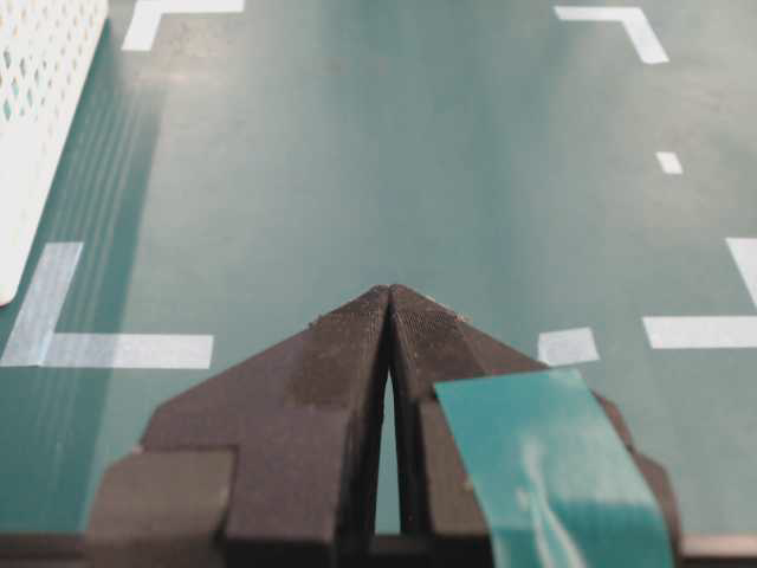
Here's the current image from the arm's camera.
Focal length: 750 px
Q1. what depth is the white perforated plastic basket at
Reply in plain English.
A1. Somewhere near 0.376 metres.

